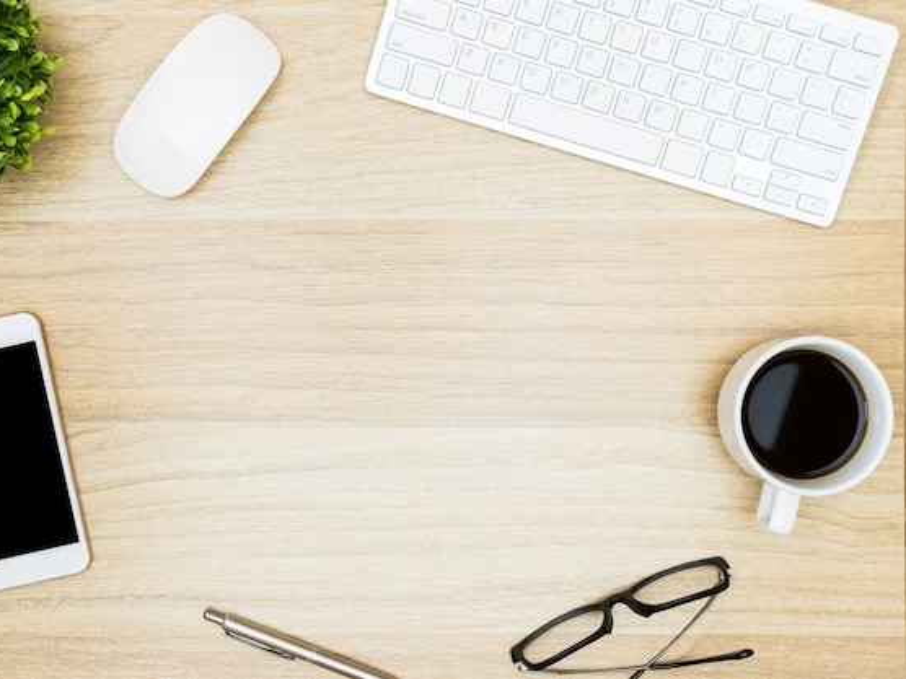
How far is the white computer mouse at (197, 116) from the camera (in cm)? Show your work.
Endpoints: (254, 25), (134, 182)
True span ≈ 14.4 cm
Span in the image = √((254 − 134)² + (182 − 25)²) = 198 px
Focal length ≈ 870 px
Depth = focal length × true span / span in the image = 870 × 14.4 / 198 = 63.3 cm
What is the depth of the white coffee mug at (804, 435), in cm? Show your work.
Endpoints: (787, 338), (787, 535)
True span ≈ 13.9 cm
Span in the image = 535 − 338 = 197 px
Depth = focal length × true span / span in the image = 870 × 13.9 / 197 = 61.4 cm
